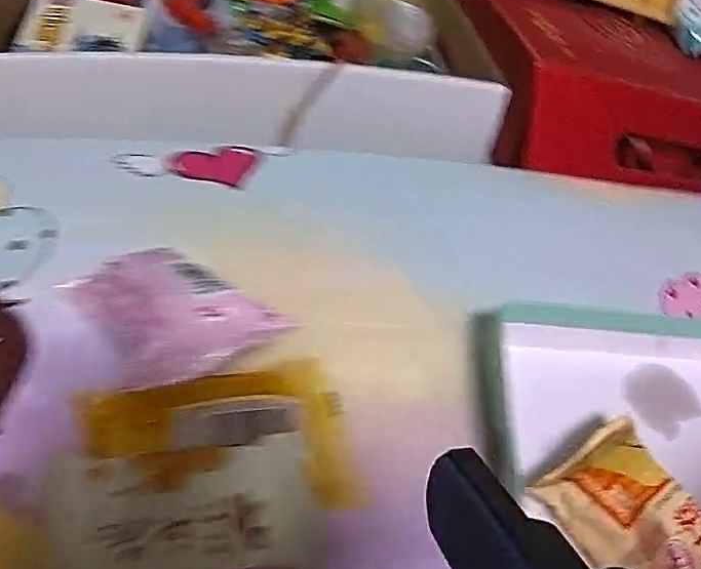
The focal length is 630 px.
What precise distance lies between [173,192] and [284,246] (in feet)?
0.242

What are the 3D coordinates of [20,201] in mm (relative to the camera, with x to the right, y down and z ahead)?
(-186, -48, 321)

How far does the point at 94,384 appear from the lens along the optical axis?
10.16 inches

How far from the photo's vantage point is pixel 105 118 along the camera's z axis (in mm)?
403

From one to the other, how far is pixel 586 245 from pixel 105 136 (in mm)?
337

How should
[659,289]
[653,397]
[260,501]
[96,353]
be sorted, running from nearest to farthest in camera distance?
1. [260,501]
2. [96,353]
3. [653,397]
4. [659,289]

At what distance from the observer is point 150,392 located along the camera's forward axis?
21.9 centimetres

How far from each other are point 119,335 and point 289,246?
0.401ft

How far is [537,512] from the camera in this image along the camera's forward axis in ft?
0.841

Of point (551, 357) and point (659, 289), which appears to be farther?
point (659, 289)

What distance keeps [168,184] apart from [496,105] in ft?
0.794

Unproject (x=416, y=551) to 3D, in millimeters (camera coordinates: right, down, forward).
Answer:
(31, 106, 240)

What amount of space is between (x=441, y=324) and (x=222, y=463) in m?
0.165

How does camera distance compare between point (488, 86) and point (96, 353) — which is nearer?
point (96, 353)

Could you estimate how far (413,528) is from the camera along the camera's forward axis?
24.6 centimetres

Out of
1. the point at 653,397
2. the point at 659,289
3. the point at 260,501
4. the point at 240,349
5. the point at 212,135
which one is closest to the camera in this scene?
the point at 260,501

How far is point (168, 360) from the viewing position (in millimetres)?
221

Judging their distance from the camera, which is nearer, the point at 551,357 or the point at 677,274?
the point at 551,357

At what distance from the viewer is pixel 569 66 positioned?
1.572 feet

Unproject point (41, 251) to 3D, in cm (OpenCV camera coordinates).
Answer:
(-16.0, -1.7, 30.0)

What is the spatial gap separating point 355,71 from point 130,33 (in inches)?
8.15

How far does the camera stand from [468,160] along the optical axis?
0.468 m

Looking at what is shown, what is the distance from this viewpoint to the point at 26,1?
50.1cm
